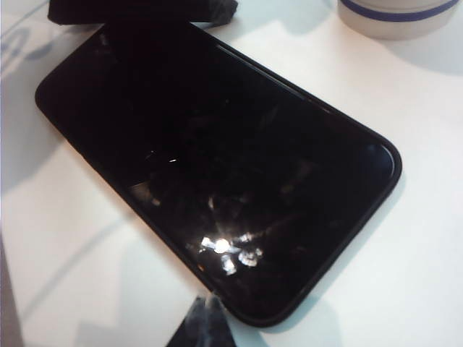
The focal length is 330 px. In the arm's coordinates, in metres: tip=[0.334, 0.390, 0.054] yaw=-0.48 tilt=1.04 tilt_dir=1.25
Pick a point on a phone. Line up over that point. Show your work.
Phone: pixel (218, 166)
Spot straight below the gripper: (223, 305)
Gap right in the picture ≈ -0.003 m
Gap up in the picture ≈ 0.051 m
Picture right, in the arm's axes = (cos(yaw), sin(yaw)) = (cos(-0.48), sin(-0.48)) = (0.887, -0.462)
Picture up, in the arm's axes = (-sin(yaw), cos(yaw)) = (0.462, 0.887)
Move = gap right × picture right + gap up × picture up = -0.003 × (0.887, -0.462) + 0.051 × (0.462, 0.887) = (0.021, 0.047) m
Target = tip + move = (0.334, 0.390) + (0.021, 0.047) = (0.355, 0.437) m
Distance to move = √(0.021² + 0.047²) = 0.051 m
Already lined up (within 0.02 m)? 0.051 ≥ 0.02, so no
